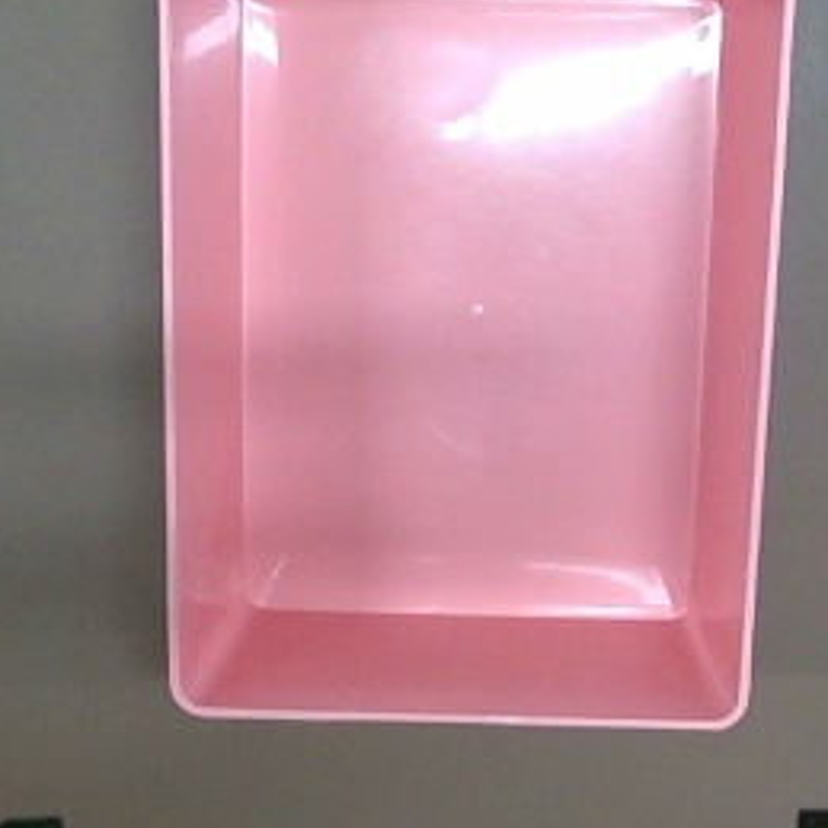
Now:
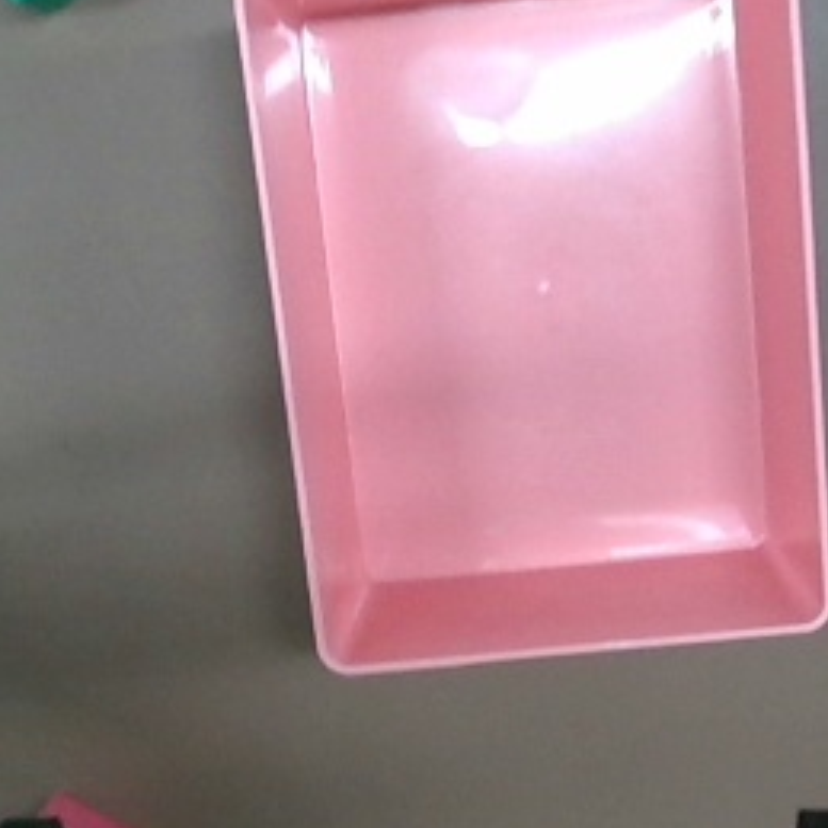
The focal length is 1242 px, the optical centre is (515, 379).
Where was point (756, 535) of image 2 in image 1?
[676, 607]
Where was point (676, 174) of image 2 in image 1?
[637, 203]
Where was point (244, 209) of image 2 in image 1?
[156, 180]
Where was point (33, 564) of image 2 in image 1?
out of view
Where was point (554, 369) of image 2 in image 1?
[478, 399]
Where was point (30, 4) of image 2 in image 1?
out of view
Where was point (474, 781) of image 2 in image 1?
out of view
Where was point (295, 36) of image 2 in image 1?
out of view
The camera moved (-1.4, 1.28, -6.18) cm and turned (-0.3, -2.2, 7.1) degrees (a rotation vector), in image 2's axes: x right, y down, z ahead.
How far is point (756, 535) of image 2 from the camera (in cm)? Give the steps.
Same point in image 1: (676, 607)
Lens distortion: small
With the camera's turn undone = (676, 607) rotated by (0.3, 2.2, -7.1) degrees = (751, 577)
Disparity in y = 577 − 535 = 42 px
Pixels from centre = 577 − 379 = 198 px
Depth = (focal length × move down − pixels from centre × move ahead) / disparity = (1242 × 1.28 − 198 × (-6.18)) / 42 = (1589.76 − (-1223.64)) / 42 = 2813.4 / 42 = 67.0 cm
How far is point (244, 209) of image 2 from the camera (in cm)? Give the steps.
Same point in image 1: (156, 180)
Lens distortion: small
With the camera's turn undone = (156, 180) rotated by (0.3, 2.2, -7.1) degrees = (185, 218)
Disparity in x = 185 − 244 = -59 px
Pixels from centre = 185 − 515 = -330 px
Depth = (focal length × move right − pixels from centre × move ahead) / disparity = (1242 × (-1.4) − (-330) × (-6.18)) / (-59) = (-1738.8 − 2039.4) / (-59) = -3778.2 / (-59) = 64.0 cm
